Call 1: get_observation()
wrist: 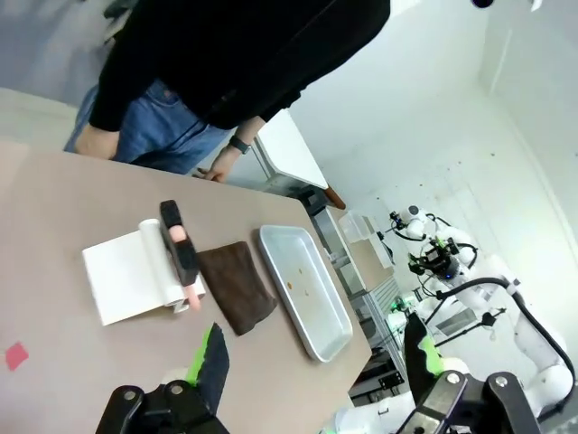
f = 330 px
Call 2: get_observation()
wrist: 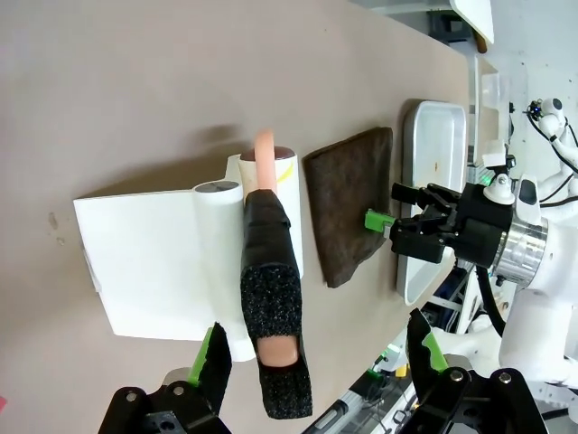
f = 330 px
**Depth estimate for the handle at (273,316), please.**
4.3 inches.

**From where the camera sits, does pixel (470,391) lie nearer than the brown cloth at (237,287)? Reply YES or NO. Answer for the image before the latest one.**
YES.

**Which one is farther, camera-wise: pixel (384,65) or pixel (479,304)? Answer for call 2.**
Pixel (479,304).

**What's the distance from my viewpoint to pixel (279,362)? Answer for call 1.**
23.9 inches.

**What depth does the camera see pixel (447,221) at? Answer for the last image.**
13.8 inches.

